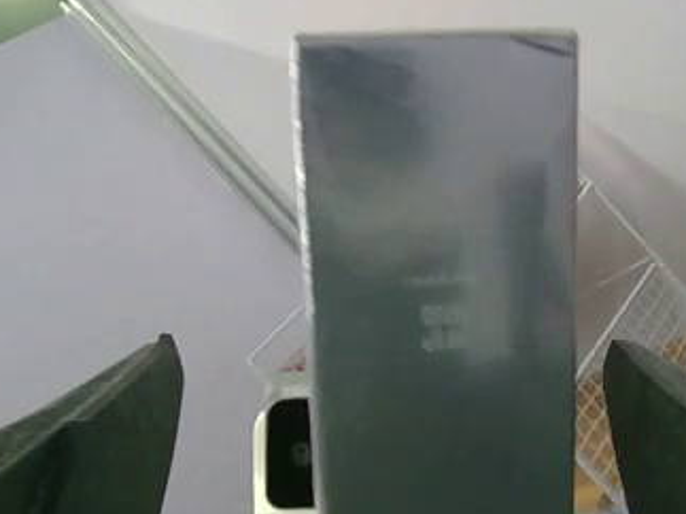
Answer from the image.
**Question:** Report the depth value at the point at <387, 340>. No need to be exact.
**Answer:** 12 cm

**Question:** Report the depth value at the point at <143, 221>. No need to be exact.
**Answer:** 93 cm

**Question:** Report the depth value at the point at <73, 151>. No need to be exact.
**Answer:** 93 cm

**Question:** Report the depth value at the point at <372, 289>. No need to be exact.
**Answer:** 11 cm

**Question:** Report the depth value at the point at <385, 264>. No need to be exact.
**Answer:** 11 cm

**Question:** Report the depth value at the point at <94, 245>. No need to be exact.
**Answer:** 90 cm

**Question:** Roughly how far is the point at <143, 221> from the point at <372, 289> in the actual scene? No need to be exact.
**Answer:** 85 cm

